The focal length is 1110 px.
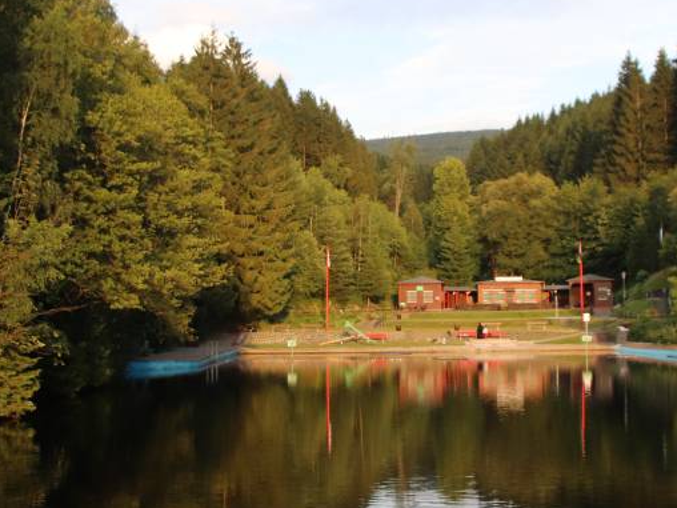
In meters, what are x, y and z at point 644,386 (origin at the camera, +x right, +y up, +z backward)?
(12.32, -5.31, -44.17)

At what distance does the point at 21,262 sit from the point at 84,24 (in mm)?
19632

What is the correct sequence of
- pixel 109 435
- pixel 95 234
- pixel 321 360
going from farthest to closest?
pixel 321 360
pixel 95 234
pixel 109 435

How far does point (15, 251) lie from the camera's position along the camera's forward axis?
29.8 meters

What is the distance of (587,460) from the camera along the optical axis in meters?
26.2

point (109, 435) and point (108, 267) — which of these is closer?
point (109, 435)

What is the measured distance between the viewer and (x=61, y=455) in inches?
1093

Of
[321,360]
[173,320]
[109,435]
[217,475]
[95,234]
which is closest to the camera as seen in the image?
[217,475]

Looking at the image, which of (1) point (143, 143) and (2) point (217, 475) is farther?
(1) point (143, 143)

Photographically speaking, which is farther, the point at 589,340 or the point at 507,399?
the point at 589,340

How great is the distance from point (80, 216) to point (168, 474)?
14620 millimetres

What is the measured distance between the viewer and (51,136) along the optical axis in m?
33.5

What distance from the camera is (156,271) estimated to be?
39268 millimetres

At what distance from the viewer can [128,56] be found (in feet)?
169

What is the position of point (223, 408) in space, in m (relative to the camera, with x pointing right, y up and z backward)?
(-3.87, -5.22, -38.14)

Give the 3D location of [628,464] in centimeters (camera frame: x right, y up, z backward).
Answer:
(671, -487, -2546)

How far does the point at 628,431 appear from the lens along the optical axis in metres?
31.2

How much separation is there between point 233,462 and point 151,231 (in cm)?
1640

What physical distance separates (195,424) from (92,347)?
9521 millimetres

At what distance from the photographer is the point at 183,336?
56.0 metres

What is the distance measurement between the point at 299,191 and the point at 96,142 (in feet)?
117

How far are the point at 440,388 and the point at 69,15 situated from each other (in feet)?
70.3

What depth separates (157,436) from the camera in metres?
31.2
